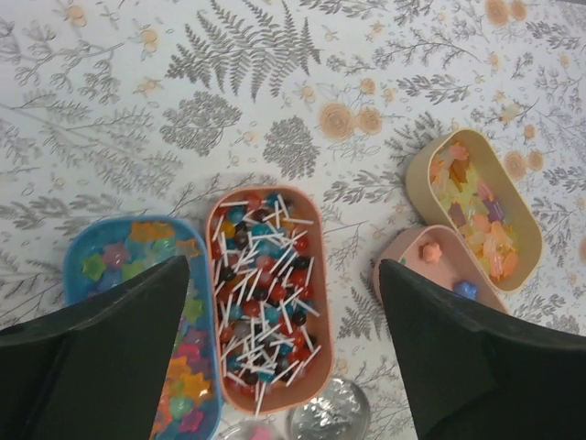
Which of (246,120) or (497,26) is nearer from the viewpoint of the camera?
(246,120)

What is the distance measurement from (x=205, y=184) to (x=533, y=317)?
451 mm

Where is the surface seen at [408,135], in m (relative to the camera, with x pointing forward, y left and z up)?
(0.406, -0.140, 0.100)

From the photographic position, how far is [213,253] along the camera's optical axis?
0.301 metres

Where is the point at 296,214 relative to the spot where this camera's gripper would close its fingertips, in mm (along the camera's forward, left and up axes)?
(189, -11, 27)

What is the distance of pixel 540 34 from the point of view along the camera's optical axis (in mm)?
489

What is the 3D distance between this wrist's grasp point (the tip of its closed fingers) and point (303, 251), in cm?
19.6

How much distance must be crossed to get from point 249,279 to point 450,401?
237 millimetres

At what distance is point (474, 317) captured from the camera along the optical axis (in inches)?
3.35

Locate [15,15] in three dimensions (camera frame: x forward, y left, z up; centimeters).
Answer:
(28.1, 21.4, 16.4)

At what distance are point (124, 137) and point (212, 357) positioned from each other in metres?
0.199

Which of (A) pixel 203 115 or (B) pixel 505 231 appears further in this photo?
(B) pixel 505 231

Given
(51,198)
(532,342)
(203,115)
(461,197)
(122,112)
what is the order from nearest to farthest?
(532,342) → (51,198) → (122,112) → (203,115) → (461,197)

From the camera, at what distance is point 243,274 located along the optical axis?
1.027 ft

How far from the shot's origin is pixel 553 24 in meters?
0.498

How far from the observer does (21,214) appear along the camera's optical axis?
278 mm

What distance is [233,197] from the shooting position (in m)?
0.304

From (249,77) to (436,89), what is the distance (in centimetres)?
22.8

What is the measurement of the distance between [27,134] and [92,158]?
0.050 meters

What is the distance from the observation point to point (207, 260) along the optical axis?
282 millimetres

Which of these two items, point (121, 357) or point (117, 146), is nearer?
point (121, 357)

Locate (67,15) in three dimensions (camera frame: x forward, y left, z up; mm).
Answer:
(293, 181, 172)

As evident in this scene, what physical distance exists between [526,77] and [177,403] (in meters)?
0.568

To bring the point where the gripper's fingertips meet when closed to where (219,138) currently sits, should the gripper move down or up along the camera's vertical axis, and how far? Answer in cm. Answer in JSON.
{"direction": "up", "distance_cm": 9.6}

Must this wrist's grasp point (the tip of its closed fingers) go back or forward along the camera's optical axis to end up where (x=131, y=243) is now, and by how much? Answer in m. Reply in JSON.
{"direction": "forward", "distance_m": 0.143}

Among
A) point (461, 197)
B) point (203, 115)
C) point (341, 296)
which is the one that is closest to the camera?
point (203, 115)

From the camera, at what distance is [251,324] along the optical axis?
12.18 inches
